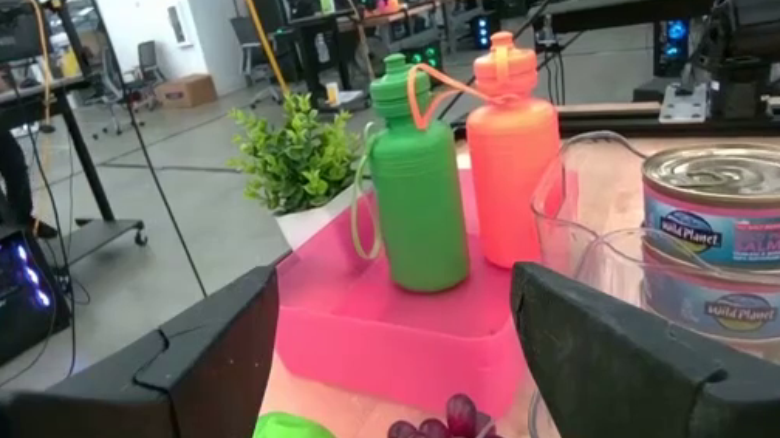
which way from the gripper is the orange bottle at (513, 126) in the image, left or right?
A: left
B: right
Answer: B
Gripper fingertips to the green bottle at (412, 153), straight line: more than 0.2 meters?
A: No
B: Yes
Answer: B
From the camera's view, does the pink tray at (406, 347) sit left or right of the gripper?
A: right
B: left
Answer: A
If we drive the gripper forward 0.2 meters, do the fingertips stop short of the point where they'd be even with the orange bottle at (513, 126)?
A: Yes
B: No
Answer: A
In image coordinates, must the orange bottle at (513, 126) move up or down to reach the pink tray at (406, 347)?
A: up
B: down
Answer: B
